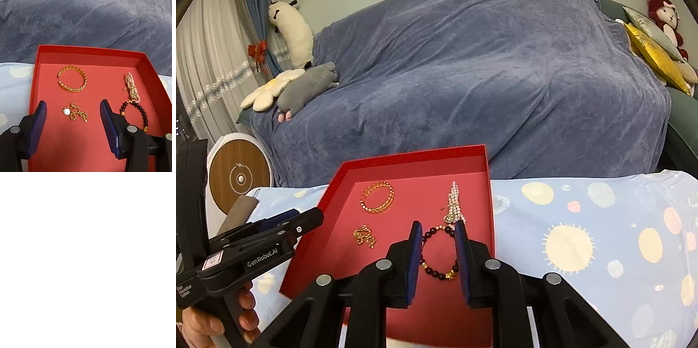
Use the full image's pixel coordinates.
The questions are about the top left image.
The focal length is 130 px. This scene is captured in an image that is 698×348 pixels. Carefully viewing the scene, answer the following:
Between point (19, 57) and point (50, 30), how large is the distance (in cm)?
23.8

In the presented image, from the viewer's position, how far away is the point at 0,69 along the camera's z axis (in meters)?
0.227

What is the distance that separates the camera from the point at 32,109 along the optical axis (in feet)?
0.561

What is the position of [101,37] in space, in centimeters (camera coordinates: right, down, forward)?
(8.3, -24.7, 65.1)

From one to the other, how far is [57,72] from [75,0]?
1.565 ft

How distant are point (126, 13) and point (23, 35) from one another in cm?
55.2

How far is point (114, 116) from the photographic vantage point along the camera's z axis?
0.315 feet

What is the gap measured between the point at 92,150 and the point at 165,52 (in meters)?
0.848

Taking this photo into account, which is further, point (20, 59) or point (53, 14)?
point (20, 59)

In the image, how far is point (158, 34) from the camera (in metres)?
0.693

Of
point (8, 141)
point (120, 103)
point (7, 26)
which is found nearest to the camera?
point (8, 141)

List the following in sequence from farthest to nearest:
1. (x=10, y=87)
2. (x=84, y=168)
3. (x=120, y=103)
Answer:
(x=120, y=103), (x=10, y=87), (x=84, y=168)

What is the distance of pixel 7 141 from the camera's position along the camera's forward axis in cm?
6.3

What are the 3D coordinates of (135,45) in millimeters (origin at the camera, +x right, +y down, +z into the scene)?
(288, -228, 708)

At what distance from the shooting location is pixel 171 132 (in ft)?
0.676

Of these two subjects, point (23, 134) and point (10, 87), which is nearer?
point (23, 134)

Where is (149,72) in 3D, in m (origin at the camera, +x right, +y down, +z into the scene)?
(0.144, -0.026, 0.276)

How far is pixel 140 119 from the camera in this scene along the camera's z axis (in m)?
0.241

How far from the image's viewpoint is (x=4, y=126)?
0.174 metres

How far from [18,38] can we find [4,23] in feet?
0.361

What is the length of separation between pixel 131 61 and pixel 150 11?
667 millimetres

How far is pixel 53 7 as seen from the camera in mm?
528

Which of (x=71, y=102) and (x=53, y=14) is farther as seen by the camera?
(x=53, y=14)
